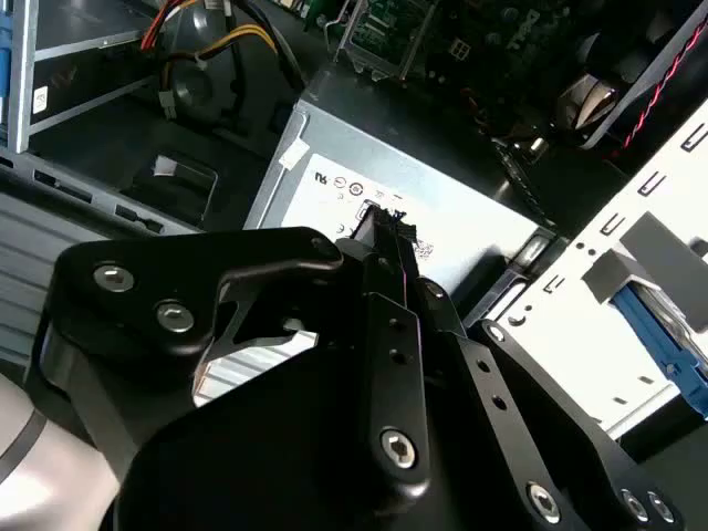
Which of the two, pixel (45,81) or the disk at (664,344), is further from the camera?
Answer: the disk at (664,344)
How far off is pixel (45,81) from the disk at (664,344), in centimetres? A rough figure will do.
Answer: 41 centimetres
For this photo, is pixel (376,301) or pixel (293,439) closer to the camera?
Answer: pixel (293,439)
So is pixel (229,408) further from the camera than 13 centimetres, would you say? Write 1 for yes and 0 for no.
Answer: 0
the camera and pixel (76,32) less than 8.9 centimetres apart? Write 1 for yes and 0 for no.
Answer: 0
